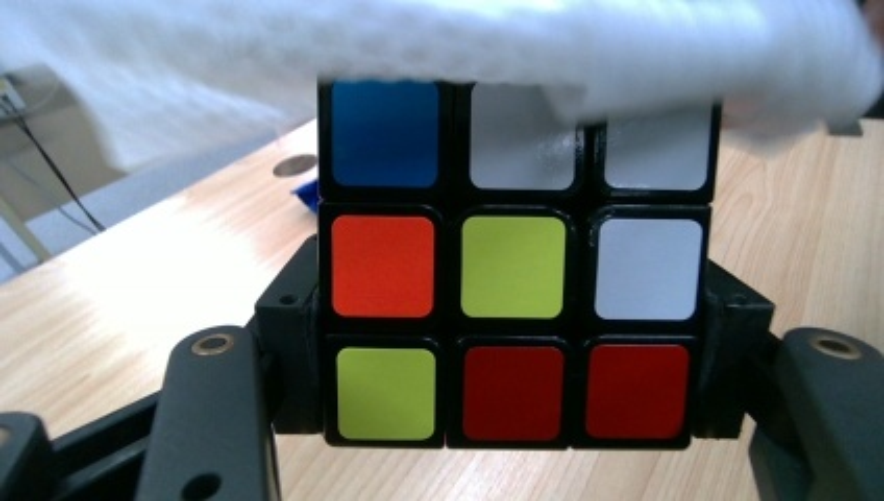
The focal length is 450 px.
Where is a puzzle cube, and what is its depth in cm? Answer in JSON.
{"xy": [516, 264], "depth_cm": 7.4}
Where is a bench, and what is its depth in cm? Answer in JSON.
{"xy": [128, 303], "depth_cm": 32.7}
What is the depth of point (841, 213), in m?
0.285
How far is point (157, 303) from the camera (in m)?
0.322
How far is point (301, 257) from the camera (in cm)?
9.2
